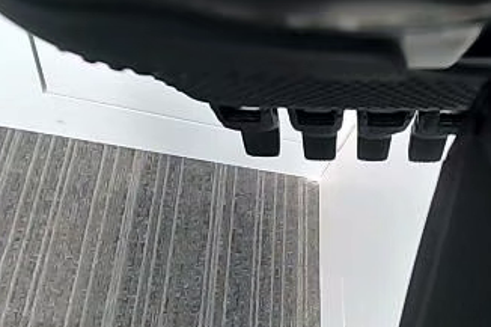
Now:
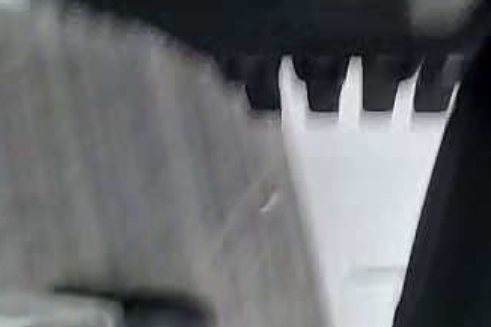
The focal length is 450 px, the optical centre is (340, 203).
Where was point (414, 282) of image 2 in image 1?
on the gripper
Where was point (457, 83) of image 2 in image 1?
on the gripper
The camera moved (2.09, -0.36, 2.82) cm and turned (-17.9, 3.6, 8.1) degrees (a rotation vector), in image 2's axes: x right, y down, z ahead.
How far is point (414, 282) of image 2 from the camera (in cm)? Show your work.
Same point in image 1: it moves with the camera, so can't triangulate
Estimated depth ≈ 6.6 cm
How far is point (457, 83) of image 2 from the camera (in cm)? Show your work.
Same point in image 1: it moves with the camera, so can't triangulate
Estimated depth ≈ 6.0 cm
